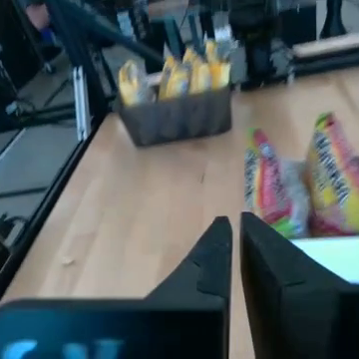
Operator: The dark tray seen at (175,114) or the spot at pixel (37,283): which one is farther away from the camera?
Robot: The dark tray seen at (175,114).
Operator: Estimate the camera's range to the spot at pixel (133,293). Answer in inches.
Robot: About 13.4 inches.
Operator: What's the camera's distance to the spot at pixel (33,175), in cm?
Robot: About 221.4 centimeters.
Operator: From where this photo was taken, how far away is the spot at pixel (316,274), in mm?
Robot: About 64 millimeters.
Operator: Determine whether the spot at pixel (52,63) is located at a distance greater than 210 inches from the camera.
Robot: No.
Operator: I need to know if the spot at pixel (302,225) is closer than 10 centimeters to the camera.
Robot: No.
